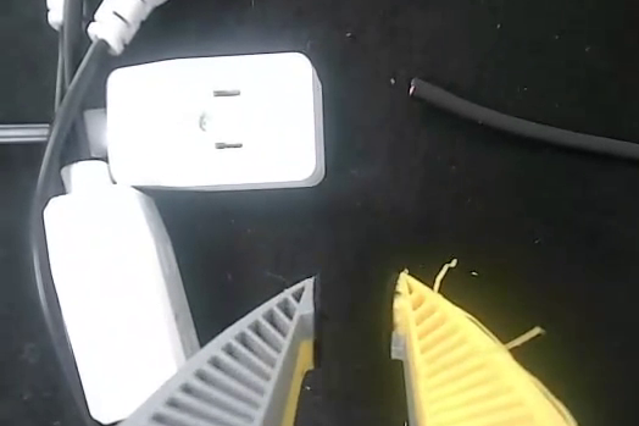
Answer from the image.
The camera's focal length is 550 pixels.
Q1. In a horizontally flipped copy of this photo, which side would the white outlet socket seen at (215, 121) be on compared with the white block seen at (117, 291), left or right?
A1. left

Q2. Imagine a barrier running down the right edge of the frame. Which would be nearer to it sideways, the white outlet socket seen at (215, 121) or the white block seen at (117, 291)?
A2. the white outlet socket

